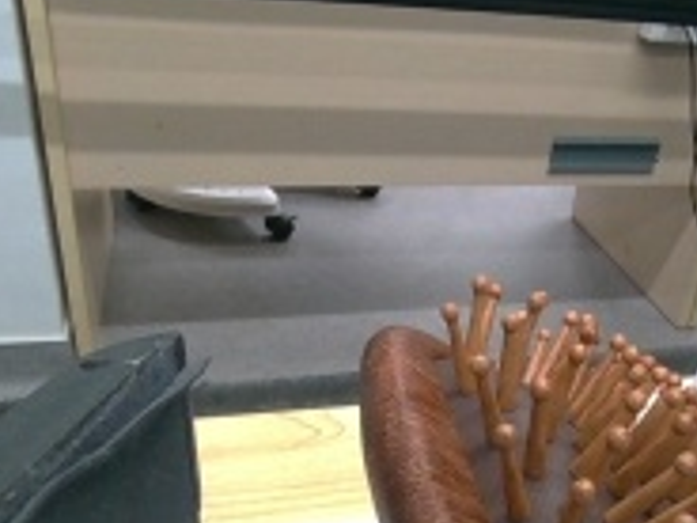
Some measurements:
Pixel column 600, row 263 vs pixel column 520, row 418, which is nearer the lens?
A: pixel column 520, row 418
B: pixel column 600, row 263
A

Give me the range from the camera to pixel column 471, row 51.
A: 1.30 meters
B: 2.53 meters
A

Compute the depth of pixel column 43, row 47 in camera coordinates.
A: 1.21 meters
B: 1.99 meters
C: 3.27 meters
A

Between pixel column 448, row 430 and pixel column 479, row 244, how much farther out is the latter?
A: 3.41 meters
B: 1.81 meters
B

